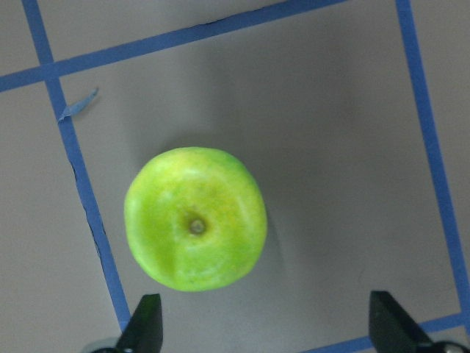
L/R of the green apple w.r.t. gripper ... left
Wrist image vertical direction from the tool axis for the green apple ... up
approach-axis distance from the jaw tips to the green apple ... 2.3cm
